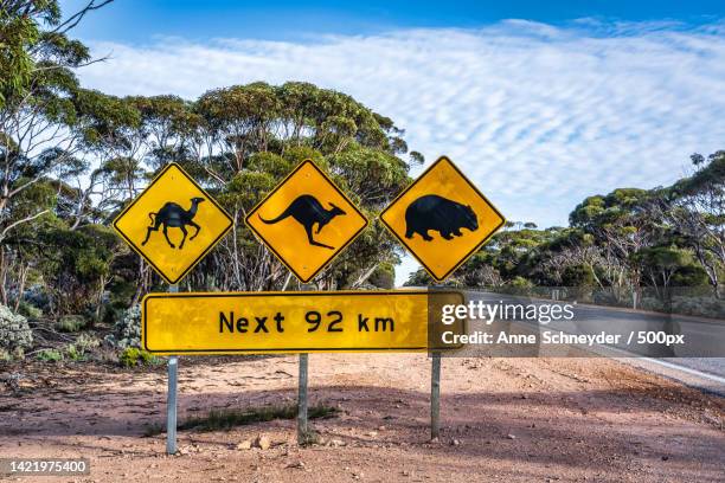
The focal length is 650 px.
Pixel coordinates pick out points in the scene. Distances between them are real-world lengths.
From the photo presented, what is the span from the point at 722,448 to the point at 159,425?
217 inches

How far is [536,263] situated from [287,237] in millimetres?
54615

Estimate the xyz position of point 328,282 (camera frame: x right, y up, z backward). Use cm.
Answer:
(-166, -201, -3216)

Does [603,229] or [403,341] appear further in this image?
[603,229]

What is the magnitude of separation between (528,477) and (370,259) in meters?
21.0

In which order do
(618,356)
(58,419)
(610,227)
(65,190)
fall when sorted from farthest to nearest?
(610,227) → (65,190) → (618,356) → (58,419)

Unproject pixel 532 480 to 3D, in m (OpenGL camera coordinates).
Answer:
(1.28, -1.79, -4.91)

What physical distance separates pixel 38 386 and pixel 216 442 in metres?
5.36

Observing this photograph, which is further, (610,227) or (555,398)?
(610,227)

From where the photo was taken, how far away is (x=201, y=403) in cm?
845

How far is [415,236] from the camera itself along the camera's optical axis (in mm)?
6160

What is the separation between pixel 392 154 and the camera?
3188cm

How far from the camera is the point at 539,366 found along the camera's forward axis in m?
12.1

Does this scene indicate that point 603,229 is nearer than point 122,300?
No

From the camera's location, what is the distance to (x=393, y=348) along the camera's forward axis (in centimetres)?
600

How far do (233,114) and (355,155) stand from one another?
4412 mm

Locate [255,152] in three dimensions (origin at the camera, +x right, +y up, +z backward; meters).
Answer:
(-3.78, 3.16, -23.08)

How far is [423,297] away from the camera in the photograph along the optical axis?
6082 mm

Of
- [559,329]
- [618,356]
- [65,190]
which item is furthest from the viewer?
[65,190]

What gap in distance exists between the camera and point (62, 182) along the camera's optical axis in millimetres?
29297

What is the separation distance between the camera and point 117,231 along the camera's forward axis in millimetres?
5910

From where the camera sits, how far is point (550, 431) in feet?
21.3

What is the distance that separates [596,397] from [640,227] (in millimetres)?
38536
